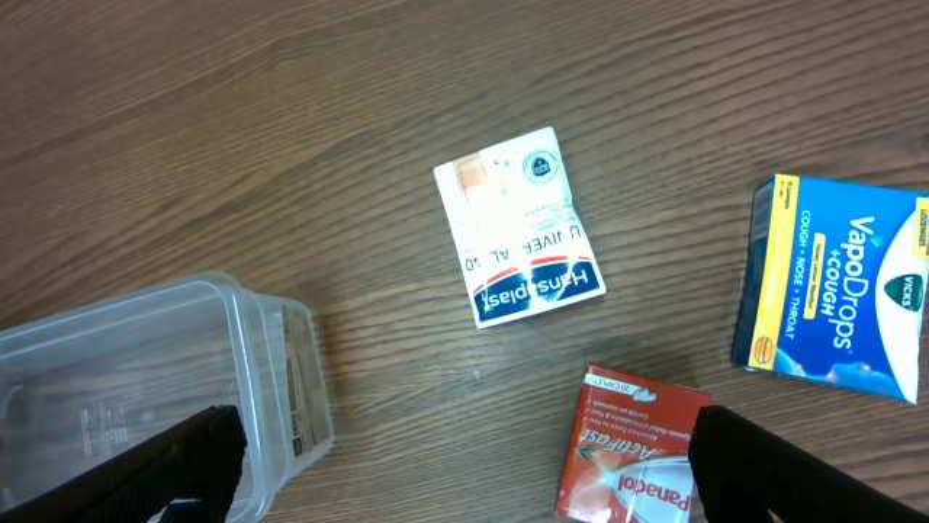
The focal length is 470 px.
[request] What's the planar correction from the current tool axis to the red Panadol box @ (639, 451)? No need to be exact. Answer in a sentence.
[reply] Aligning the claw with the red Panadol box @ (639, 451) in the gripper frame takes 99 millimeters right and 134 millimeters down.
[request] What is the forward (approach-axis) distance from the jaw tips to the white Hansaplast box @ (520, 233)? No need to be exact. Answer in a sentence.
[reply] For the fingertips to be even with the white Hansaplast box @ (520, 233), the arm must advance 194 millimeters.
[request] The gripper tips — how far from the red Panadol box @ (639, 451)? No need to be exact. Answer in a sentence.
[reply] The red Panadol box @ (639, 451) lies roughly 206 millimeters from the fingertips.
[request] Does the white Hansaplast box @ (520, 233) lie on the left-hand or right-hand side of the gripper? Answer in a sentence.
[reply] The white Hansaplast box @ (520, 233) lies to the gripper's right.
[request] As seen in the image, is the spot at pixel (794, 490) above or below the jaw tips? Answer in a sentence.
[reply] The spot at pixel (794, 490) appears below the jaw tips in the image.
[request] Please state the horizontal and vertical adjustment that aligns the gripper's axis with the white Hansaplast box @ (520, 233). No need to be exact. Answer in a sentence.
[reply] The sideways and vertical offset from the gripper's axis to the white Hansaplast box @ (520, 233) is 35 millimeters right and 33 millimeters down.
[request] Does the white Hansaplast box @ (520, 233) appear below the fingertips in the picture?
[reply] No.
